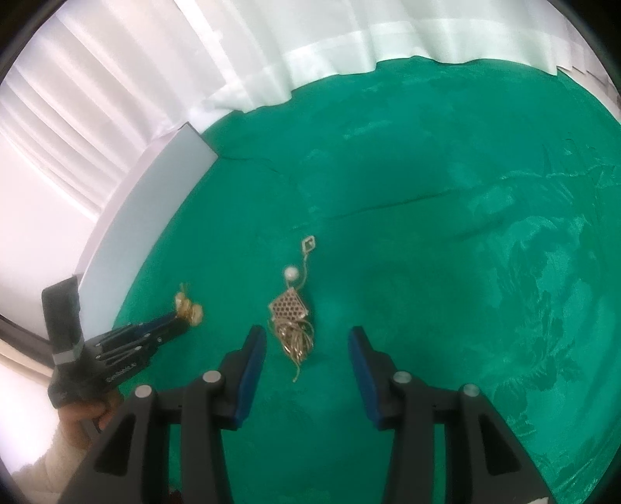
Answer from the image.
<question>Which is further into the scene, the spot at pixel (x=477, y=371) or the spot at pixel (x=342, y=97)?</question>
<answer>The spot at pixel (x=342, y=97).</answer>
<question>Which is further into the scene, the spot at pixel (x=469, y=115) or the spot at pixel (x=348, y=406)?</question>
<answer>The spot at pixel (x=469, y=115).</answer>
<question>Which is further into the scene, the spot at pixel (x=478, y=366) or the spot at pixel (x=168, y=267)?</question>
<answer>The spot at pixel (x=168, y=267).</answer>
<question>the spot at pixel (x=448, y=344) further than 0.048 meters from cam
Write 1 for yes and 0 for no.</question>
<answer>1</answer>
